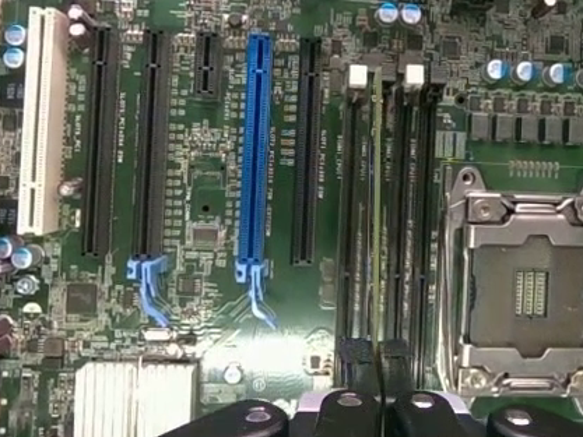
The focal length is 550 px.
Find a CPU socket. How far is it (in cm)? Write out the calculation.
Position in the image: (533, 323)
Edges: (529, 394), (540, 194)
Apparent span = sqrt((540 - 529)**2 + (394 - 194)**2) = 200 px
True span ~ 8.3 cm
Depth = focal length * true span / apparent span = 550 * 8.3 / 200 = 22.8 cm
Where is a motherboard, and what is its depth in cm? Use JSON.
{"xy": [266, 155], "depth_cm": 22.4}
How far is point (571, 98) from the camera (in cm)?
23.5
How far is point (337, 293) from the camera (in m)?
0.227
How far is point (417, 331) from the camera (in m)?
0.227
